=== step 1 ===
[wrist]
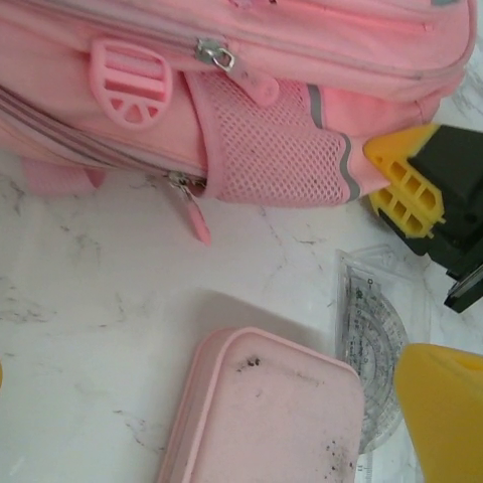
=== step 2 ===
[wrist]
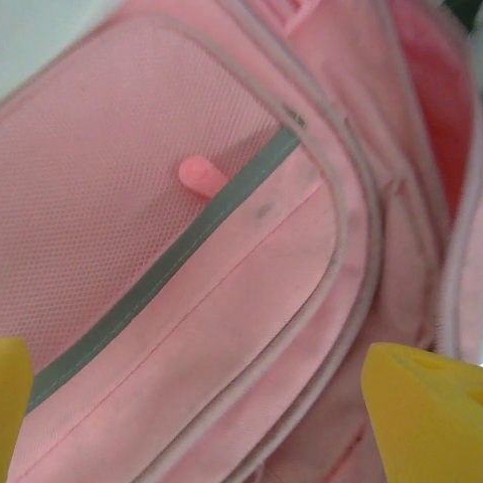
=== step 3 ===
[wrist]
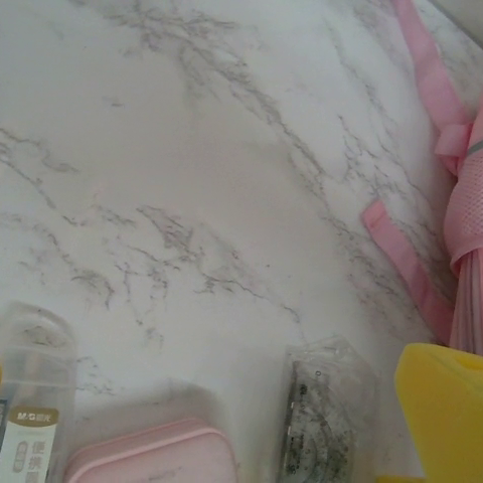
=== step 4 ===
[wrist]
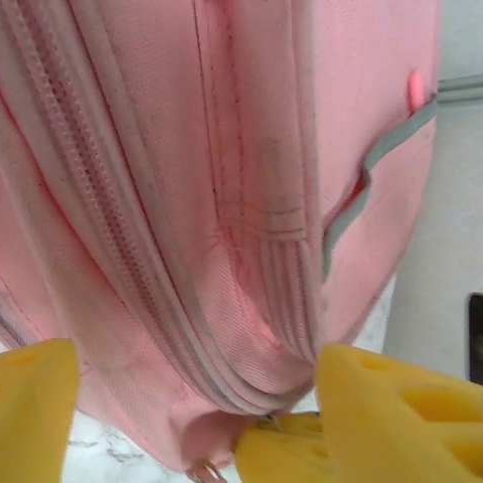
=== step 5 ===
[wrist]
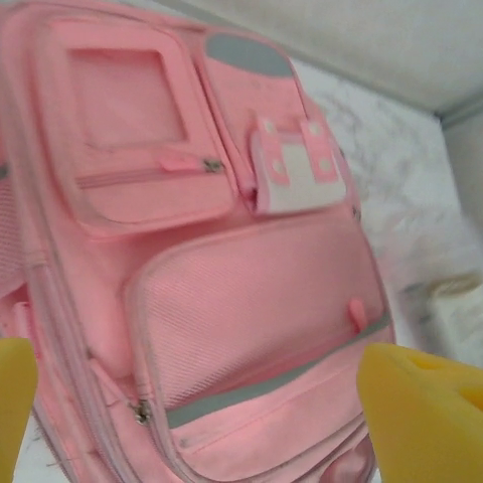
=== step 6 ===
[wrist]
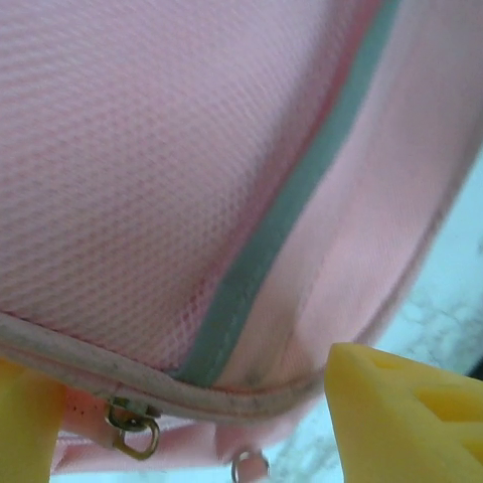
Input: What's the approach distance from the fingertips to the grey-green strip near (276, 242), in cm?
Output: 0.7 centimetres or so.
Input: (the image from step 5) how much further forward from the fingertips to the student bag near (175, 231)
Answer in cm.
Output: It's 14.9 centimetres.
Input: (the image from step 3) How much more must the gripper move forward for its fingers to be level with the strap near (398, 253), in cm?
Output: About 20.4 centimetres along the axis.
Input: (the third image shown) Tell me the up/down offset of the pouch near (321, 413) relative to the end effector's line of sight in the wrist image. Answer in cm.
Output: A correction of 15.8 centimetres down.
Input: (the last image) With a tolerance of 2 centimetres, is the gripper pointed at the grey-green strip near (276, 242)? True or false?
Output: false
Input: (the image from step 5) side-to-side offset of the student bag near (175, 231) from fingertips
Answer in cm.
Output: Estimate: 1.5 centimetres to the left.
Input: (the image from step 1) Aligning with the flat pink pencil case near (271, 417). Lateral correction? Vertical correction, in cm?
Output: Move 3.2 centimetres to the right and 7.8 centimetres down.
